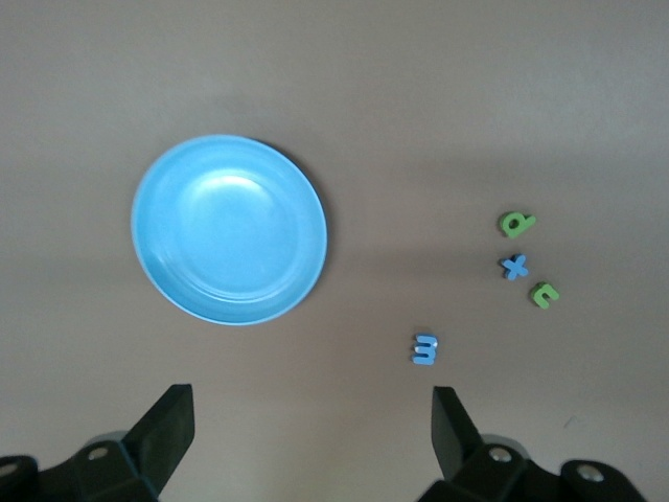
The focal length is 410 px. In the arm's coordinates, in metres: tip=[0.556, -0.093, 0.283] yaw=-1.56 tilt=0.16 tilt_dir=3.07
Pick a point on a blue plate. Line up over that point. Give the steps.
Blue plate: pixel (231, 232)
Where the gripper would land: (331, 247)
Offset right in the image: about -0.107 m
Offset up in the image: about 0.019 m
Image right, in the arm's axes = (cos(yaw), sin(yaw)) = (cos(-1.56), sin(-1.56)) = (0.011, -1.000)
Image up, in the arm's axes = (-sin(yaw), cos(yaw)) = (1.000, 0.011)
Move = offset right * image right + offset up * image up = -0.107 * (0.011, -1.000) + 0.019 * (1.000, 0.011) = (0.018, 0.107) m
Target = tip + move = (0.556, -0.093) + (0.018, 0.107) = (0.574, 0.014) m
Length of the move = sqrt(0.018^2 + 0.107^2) = 0.109 m
Lined up before moving (within 0.02 m)? 0.109 >= 0.02, so no
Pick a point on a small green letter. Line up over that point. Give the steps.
Small green letter: pixel (514, 224)
Where the gripper would land: (331, 247)
Offset right in the image: about 0.196 m
Offset up in the image: about 0.022 m
Image right, in the arm's axes = (cos(yaw), sin(yaw)) = (cos(-1.56), sin(-1.56)) = (0.011, -1.000)
Image up, in the arm's axes = (-sin(yaw), cos(yaw)) = (1.000, 0.011)
Move = offset right * image right + offset up * image up = 0.196 * (0.011, -1.000) + 0.022 * (1.000, 0.011) = (0.024, -0.196) m
Target = tip + move = (0.556, -0.093) + (0.024, -0.196) = (0.580, -0.289) m
Length of the move = sqrt(0.024^2 + (-0.196)^2) = 0.197 m
Lined up before moving (within 0.02 m)? 0.197 >= 0.02, so no
